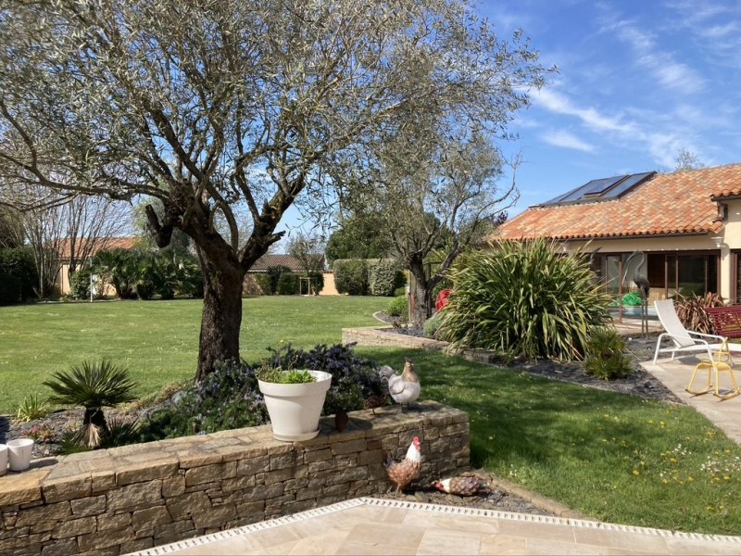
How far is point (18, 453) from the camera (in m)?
3.461
